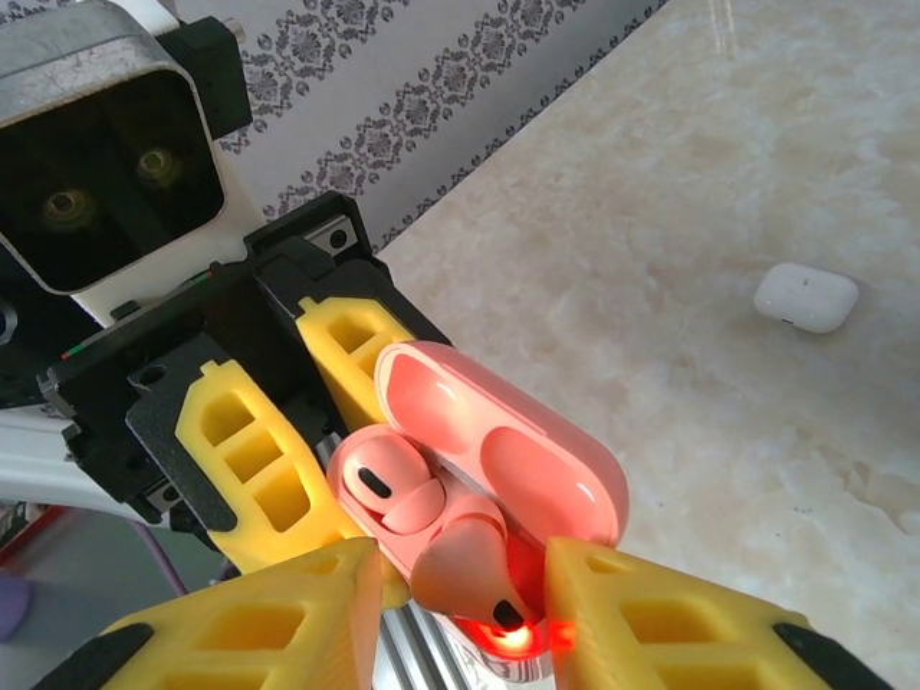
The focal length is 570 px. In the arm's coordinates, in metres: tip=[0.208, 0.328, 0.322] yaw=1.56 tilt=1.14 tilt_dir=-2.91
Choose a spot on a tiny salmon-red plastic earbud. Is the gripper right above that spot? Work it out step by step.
Tiny salmon-red plastic earbud: at (384, 473)
Going straight down, the gripper lands at: (464, 564)
Error right in the picture: about -0.015 m
Error up in the picture: about 0.018 m
Picture right, in the arm's axes = (cos(yaw), sin(yaw)) = (cos(1.56), sin(1.56)) = (0.011, 1.000)
Picture up, in the arm's axes = (-sin(yaw), cos(yaw)) = (-1.000, 0.011)
Move = error right * picture right + error up * picture up = -0.015 * (0.011, 1.000) + 0.018 * (-1.000, 0.011) = (-0.018, -0.015) m
Target = tip + move = (0.208, 0.328) + (-0.018, -0.015) = (0.190, 0.313) m
Distance to move = sqrt((-0.018)^2 + (-0.015)^2) = 0.023 m
Lined up (within 0.02 m)? 0.023 >= 0.02, so no
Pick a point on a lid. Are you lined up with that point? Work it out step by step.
Lid: at (551, 475)
Going straight down, the gripper lands at: (464, 564)
Error right in the picture: about 0.016 m
Error up in the picture: about 0.013 m
Picture right, in the arm's axes = (cos(yaw), sin(yaw)) = (cos(1.56), sin(1.56)) = (0.011, 1.000)
Picture up, in the arm's axes = (-sin(yaw), cos(yaw)) = (-1.000, 0.011)
Move = error right * picture right + error up * picture up = 0.016 * (0.011, 1.000) + 0.013 * (-1.000, 0.011) = (-0.013, 0.016) m
Target = tip + move = (0.208, 0.328) + (-0.013, 0.016) = (0.195, 0.344) m
Distance to move = sqrt((-0.013)^2 + 0.016^2) = 0.021 m
Lined up (within 0.02 m)? 0.021 >= 0.02, so no
